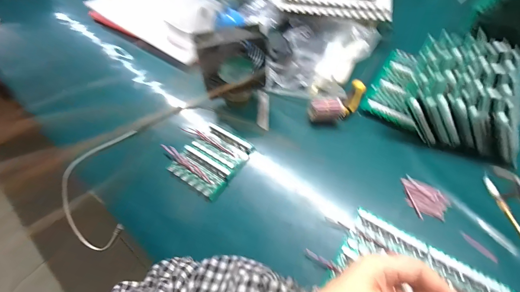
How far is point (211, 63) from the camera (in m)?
0.444
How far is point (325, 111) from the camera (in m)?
0.450
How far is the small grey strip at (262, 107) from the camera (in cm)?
52.0
